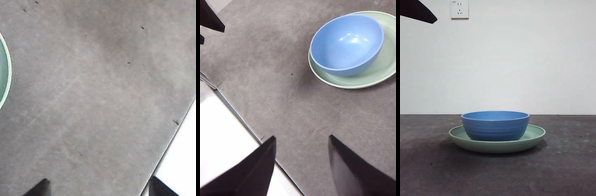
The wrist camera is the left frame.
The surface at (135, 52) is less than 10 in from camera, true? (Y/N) N.
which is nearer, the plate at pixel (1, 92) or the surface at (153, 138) plate at pixel (1, 92)
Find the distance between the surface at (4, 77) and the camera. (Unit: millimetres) 312
